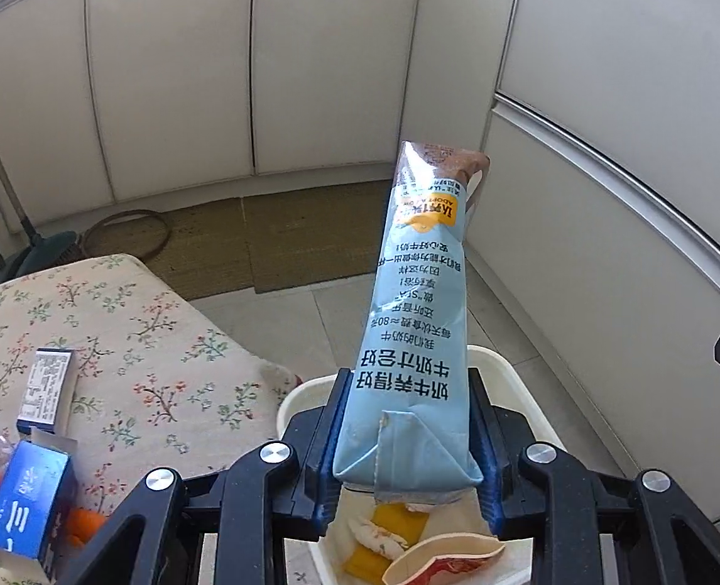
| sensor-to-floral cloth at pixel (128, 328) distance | 36.8 centimetres |
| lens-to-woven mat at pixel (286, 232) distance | 93.3 centimetres |
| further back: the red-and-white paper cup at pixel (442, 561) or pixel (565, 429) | pixel (565, 429) |
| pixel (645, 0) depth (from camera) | 26.1 centimetres |
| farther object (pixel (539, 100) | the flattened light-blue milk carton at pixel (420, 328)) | pixel (539, 100) |
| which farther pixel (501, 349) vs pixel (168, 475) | pixel (501, 349) |
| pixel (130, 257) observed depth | 45.2 centimetres |
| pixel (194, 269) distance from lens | 82.7 centimetres |
